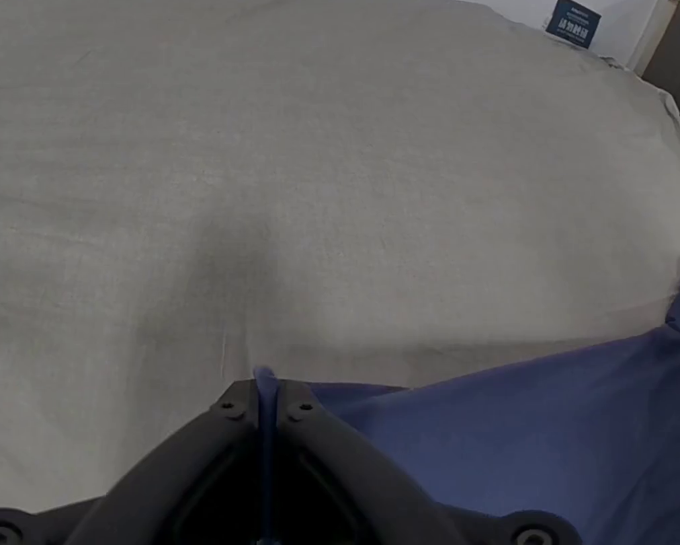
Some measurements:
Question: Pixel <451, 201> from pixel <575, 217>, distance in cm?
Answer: 15.0

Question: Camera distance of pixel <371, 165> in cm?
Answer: 29.4

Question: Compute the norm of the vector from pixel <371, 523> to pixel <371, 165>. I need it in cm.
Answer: 26.9

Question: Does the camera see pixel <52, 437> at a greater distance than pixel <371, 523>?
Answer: Yes.

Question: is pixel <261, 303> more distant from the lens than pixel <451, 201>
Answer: No.

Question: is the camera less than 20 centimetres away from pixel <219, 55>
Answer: No.

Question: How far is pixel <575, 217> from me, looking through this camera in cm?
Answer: 33.4

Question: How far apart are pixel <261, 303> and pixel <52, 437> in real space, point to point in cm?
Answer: 13.5

